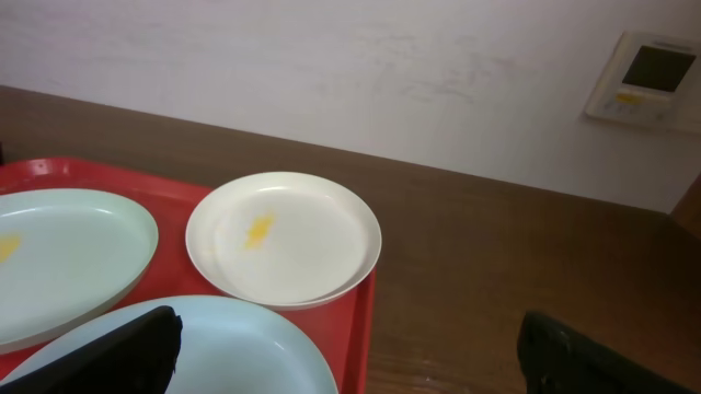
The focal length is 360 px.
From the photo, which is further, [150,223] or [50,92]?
[50,92]

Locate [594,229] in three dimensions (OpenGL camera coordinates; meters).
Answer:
(0.371, -0.051, -0.529)

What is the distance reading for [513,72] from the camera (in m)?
0.54

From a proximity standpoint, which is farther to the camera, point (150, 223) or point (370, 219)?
point (370, 219)

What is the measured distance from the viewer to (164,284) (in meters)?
0.30

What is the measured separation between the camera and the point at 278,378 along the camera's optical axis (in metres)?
0.24

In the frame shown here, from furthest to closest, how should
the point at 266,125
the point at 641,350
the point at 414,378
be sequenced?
1. the point at 266,125
2. the point at 641,350
3. the point at 414,378

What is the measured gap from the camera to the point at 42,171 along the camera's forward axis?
0.40 metres

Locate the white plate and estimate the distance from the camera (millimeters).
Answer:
[283,236], 366 millimeters

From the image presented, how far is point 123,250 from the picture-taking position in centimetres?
32.2

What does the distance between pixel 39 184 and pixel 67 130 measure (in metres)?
0.17

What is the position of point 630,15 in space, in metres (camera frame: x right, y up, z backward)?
(0.394, 0.251, -0.490)

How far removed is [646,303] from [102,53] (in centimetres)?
83.9

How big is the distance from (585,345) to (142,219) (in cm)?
36.7

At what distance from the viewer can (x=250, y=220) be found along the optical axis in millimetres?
375

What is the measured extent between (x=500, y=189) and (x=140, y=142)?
1.862ft

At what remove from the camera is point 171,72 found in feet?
1.92

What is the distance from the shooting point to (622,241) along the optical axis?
1.674ft
